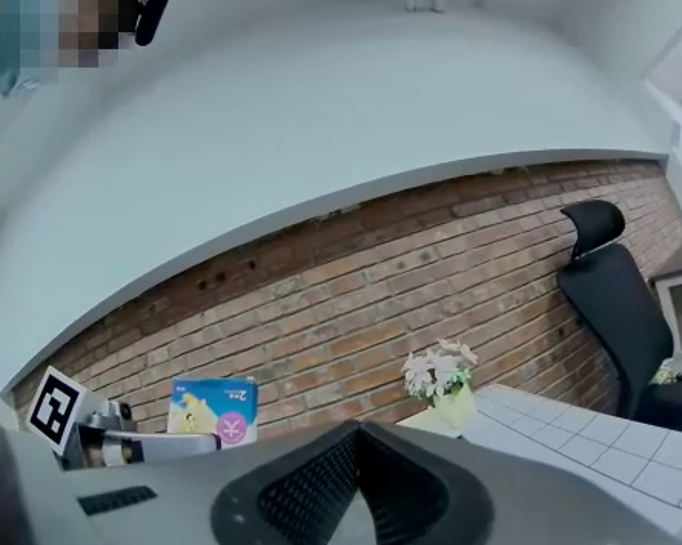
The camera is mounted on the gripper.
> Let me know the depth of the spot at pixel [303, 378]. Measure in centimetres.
Its depth is about 64.1 centimetres.
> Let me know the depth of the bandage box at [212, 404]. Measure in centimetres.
Its depth is about 18.1 centimetres.
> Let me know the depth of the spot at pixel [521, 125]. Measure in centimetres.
Its depth is about 71.8 centimetres.
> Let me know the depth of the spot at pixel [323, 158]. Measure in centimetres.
Its depth is about 68.9 centimetres.
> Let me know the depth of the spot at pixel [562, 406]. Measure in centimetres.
Its depth is about 29.5 centimetres.
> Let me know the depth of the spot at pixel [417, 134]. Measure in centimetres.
Its depth is about 70.4 centimetres.
